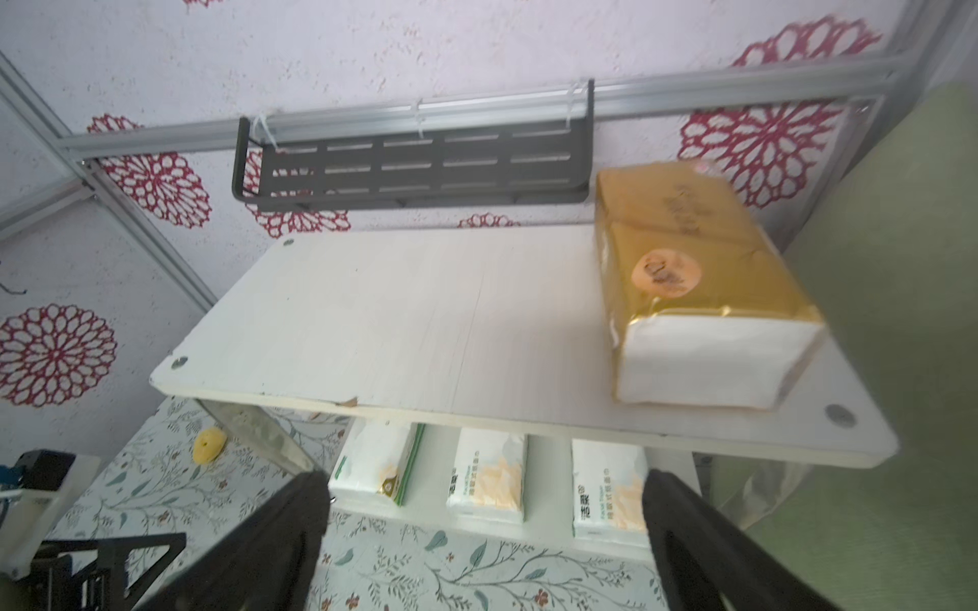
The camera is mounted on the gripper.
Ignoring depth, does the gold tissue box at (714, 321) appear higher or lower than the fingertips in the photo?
higher
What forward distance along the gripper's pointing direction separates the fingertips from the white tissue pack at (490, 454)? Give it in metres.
0.238
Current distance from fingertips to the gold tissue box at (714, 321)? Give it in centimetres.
12.6
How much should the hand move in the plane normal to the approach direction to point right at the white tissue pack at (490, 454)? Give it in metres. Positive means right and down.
[0.005, 0.263]
